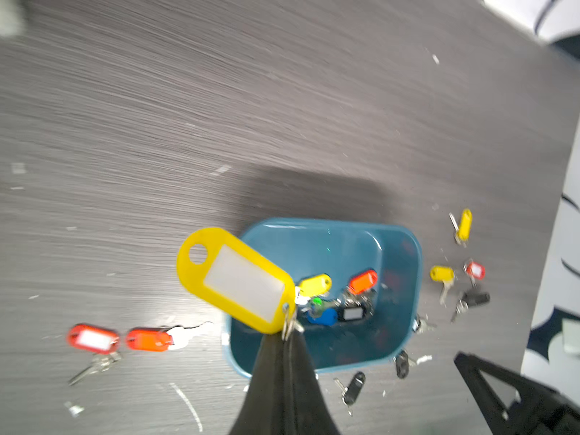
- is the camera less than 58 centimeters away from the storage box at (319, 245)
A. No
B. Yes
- B
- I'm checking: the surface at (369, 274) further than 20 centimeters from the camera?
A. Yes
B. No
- A
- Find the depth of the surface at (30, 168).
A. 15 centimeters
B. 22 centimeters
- B
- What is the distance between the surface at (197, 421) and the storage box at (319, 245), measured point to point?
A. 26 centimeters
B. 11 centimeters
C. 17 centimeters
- A
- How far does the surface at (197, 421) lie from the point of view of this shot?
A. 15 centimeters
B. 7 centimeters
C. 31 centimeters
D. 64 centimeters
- C
